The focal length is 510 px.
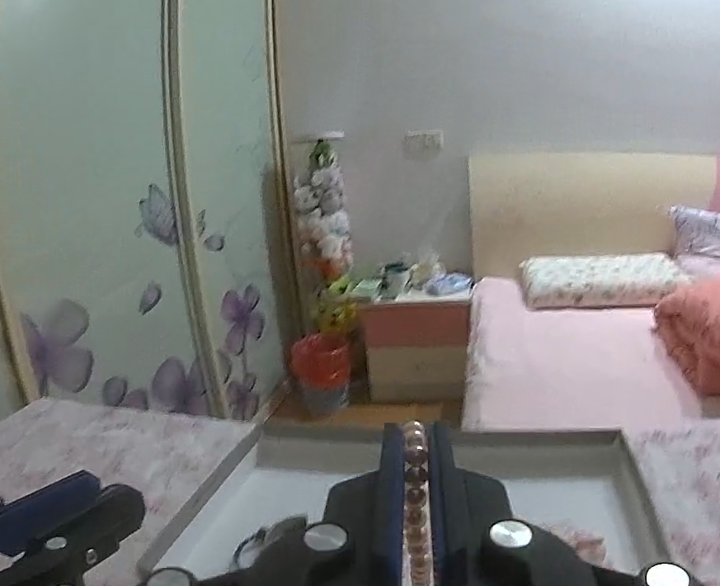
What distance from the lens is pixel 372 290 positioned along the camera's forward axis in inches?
86.00

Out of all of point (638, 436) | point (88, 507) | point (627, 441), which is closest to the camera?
point (88, 507)

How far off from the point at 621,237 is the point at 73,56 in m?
2.151

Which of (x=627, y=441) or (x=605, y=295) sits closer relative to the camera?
(x=627, y=441)

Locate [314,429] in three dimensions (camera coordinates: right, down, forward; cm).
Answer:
(-4.2, 12.1, 44.0)

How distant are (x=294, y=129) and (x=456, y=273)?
1033 mm

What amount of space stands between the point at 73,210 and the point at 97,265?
0.550 ft

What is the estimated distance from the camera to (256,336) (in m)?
2.112

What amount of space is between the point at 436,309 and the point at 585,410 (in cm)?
101.0

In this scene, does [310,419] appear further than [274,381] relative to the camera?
No

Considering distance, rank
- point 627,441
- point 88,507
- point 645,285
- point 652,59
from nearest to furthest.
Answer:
point 88,507
point 627,441
point 645,285
point 652,59

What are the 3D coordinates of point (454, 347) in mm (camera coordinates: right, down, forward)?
(384, 222, 2030)

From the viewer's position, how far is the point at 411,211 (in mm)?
2296

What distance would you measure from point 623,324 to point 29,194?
175.4cm

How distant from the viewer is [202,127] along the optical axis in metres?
1.711

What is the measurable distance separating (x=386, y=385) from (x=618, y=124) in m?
1.568

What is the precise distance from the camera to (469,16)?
80.05 inches

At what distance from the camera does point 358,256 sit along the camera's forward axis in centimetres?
239.8

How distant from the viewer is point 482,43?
2.049 metres

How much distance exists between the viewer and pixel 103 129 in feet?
4.069

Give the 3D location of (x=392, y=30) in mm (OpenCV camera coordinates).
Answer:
(126, -1221, 2131)

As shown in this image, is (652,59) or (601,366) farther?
(652,59)

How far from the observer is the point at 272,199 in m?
2.287
